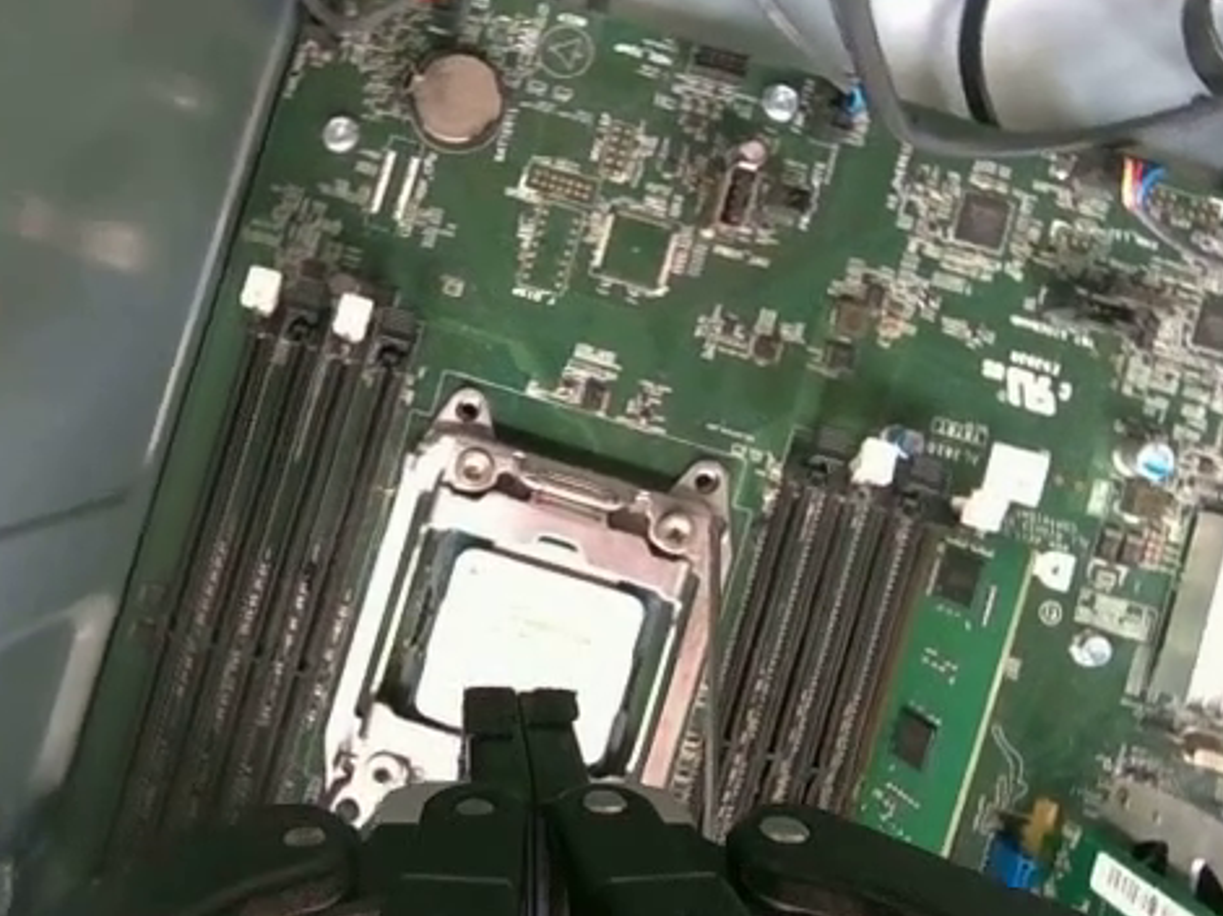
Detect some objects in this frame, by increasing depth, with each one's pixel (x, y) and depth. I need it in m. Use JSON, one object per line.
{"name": "black RAM slot", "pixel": [833, 589], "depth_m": 0.228}
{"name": "black RAM slot", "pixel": [277, 352], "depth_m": 0.235}

